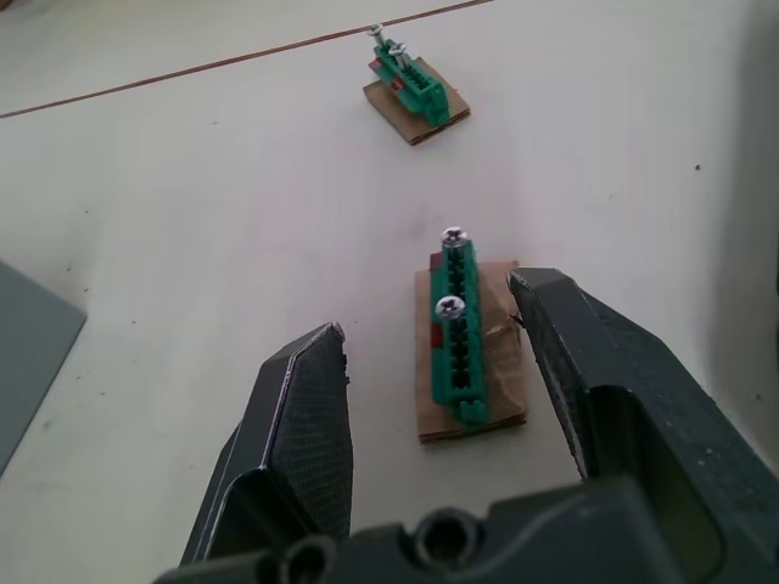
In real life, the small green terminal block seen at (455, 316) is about 0.044 meters long.
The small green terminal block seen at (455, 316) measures 0.011 meters across.
